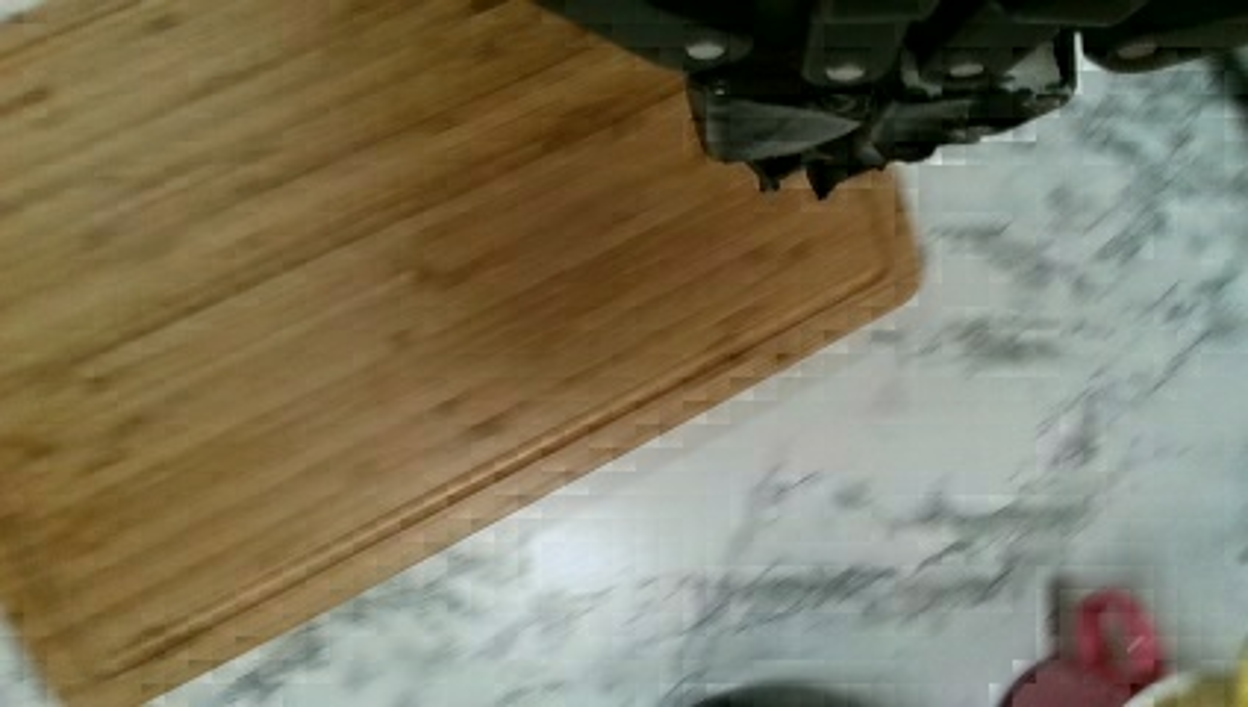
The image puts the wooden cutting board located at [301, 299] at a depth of 39.1 centimeters.
